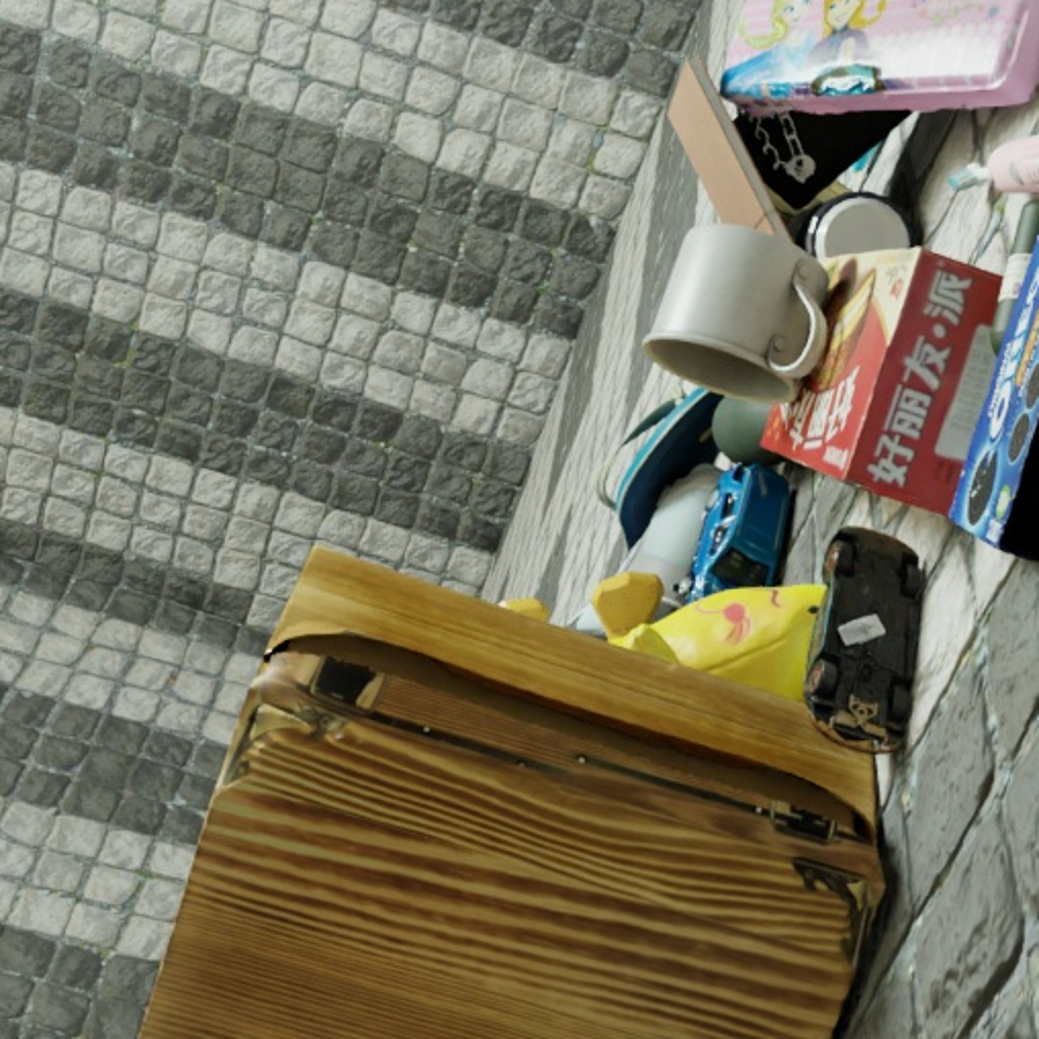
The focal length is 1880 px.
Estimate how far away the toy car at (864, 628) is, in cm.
85.6
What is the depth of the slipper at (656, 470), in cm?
139.6
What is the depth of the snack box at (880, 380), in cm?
94.6
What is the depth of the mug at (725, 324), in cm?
96.2
